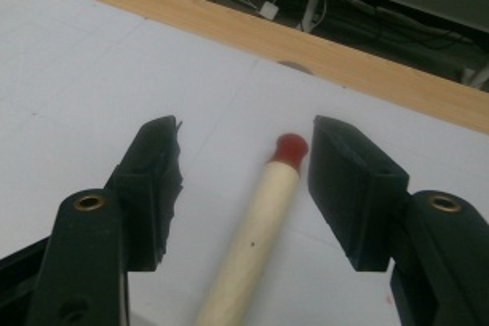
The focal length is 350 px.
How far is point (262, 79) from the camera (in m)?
0.298
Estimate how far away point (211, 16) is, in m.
0.393
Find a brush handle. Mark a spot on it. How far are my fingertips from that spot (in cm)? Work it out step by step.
Where the fingertips would meet: at (243, 160), depth ≈ 11.2 cm
Brush handle: at (243, 262), depth ≈ 17.2 cm
Forward = object depth - fingertip depth = 17.2 - 11.2 = 6.0 cm
Right of the fingertips ≈ 0.5 cm
Down from the fingertips ≈ 5.5 cm
Distance = sqrt(forward^2 + right^2 + down^2) = sqrt(6.0^2 + 0.5^2 + 5.5^2) = 8.2 cm
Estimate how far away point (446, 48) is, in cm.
161.5
